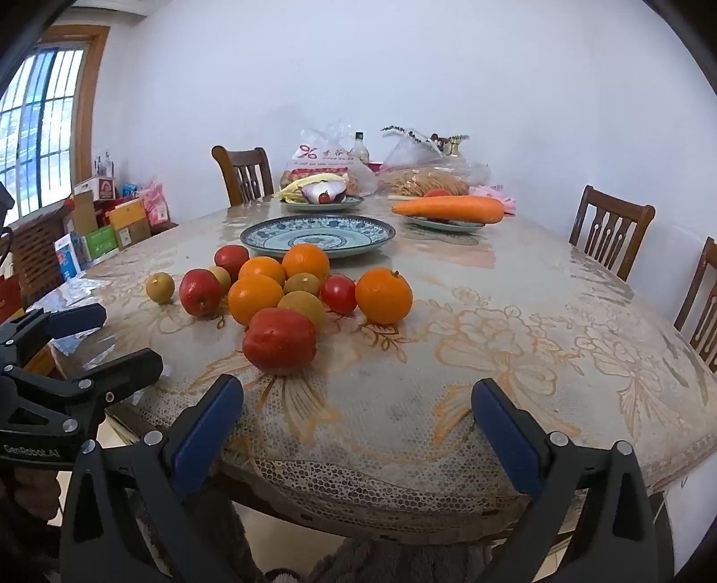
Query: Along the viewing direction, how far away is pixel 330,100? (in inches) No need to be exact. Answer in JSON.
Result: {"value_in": 43}
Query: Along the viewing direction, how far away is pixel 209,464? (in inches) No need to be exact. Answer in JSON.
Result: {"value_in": 3}
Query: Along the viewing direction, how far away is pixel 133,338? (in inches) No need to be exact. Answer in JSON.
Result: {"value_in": 6}
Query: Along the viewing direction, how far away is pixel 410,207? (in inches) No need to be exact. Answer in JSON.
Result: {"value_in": 16}
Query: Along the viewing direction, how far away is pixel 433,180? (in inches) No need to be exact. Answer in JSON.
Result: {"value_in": 29}
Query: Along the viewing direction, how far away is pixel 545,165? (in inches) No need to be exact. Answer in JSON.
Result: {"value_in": 42}
